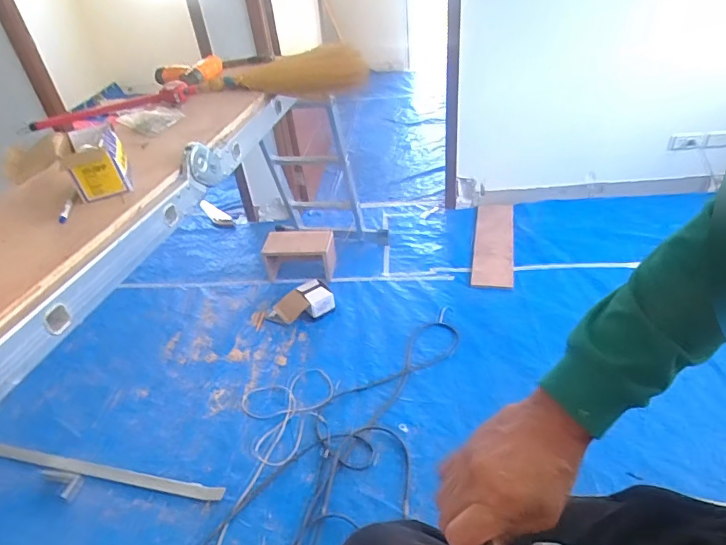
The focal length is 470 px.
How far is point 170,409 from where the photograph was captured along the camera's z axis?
5.252 feet

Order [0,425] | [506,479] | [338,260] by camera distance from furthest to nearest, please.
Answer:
[338,260], [0,425], [506,479]

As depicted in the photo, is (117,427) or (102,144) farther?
(117,427)

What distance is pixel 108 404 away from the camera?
1.635 metres

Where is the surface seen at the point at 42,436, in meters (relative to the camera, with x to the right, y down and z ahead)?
(-1.049, 0.537, 1.528)

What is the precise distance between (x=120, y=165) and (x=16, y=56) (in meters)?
1.820

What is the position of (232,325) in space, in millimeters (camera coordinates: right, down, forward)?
(-532, 217, 1910)

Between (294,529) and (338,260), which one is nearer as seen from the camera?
(294,529)

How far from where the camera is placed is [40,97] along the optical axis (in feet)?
7.037

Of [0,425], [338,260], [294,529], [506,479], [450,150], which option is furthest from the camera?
[450,150]

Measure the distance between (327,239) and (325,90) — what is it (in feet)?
2.636

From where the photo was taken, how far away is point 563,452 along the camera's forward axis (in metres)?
0.382

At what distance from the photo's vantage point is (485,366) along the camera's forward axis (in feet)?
5.309

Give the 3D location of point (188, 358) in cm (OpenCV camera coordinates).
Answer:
(-66.3, 32.6, 177.6)

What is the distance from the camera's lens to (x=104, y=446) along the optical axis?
149.3cm

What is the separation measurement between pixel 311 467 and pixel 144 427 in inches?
23.35

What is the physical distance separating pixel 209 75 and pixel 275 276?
98.2cm

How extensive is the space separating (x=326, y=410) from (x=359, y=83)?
1004 mm

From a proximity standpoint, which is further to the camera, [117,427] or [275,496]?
[117,427]

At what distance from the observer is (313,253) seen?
2.054m

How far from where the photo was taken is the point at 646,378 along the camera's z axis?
1.240ft

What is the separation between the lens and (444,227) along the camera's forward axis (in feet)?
7.584

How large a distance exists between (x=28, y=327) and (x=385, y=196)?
212.5cm
